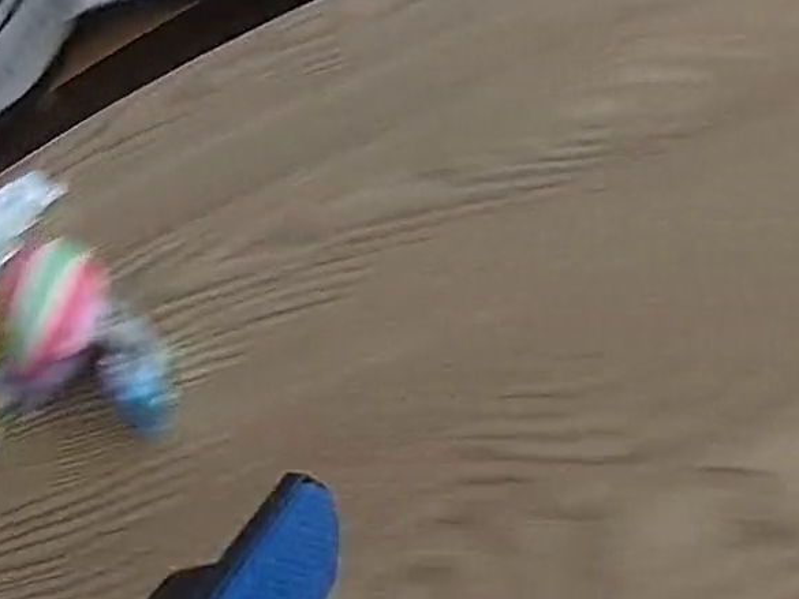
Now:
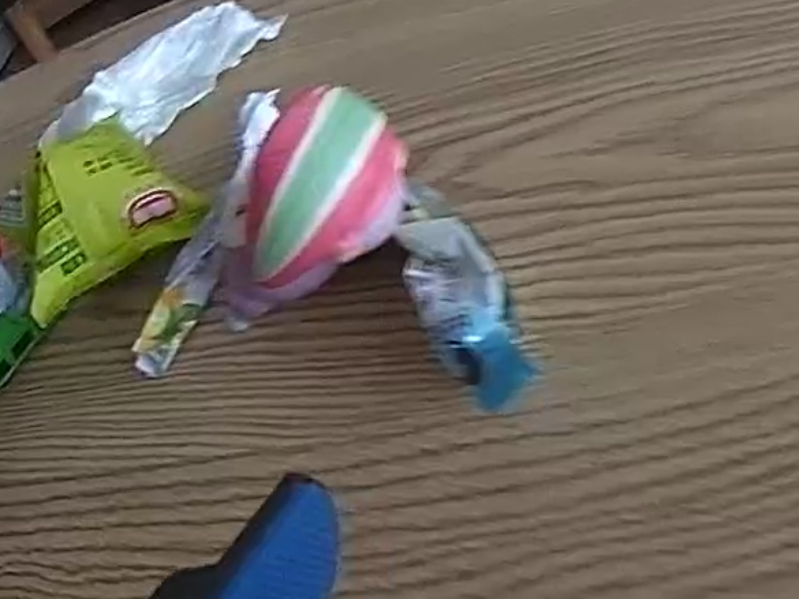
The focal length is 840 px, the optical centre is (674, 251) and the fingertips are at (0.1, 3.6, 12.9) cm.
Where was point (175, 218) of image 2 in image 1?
out of view
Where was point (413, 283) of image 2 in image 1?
[106, 368]
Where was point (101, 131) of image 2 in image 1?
out of view
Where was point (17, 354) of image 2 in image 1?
out of view
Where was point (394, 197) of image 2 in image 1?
[89, 312]
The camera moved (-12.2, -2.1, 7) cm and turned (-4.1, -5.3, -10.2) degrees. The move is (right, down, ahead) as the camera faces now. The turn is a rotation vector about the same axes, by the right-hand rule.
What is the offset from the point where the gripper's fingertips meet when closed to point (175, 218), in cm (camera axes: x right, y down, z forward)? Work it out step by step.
Match in image 1: out of view, so can't triangulate
Estimated depth ≈ 25.6 cm
Right of the camera ≈ -17.5 cm
Down from the camera ≈ -1.1 cm
Offset = (right, down, depth) − fingertips = (-17.5, -1.1, 25.6) − (0.1, 3.6, 12.9) = (-17.6, -4.7, 12.7) cm
Would closing now pinch that exact spot? no
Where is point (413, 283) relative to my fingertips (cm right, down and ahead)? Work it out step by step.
Match in image 1: (106, 368)
Lens distortion: too large to triangulate
Estimated depth ≈ 21.3 cm
Right of the camera ≈ -6.9 cm
Down from the camera ≈ 0.8 cm
Offset = (right, down, depth) − fingertips = (-6.9, 0.8, 21.3) − (0.1, 3.6, 12.9) = (-7.0, -2.8, 8.4) cm
Would closing now pinch that exact spot? no
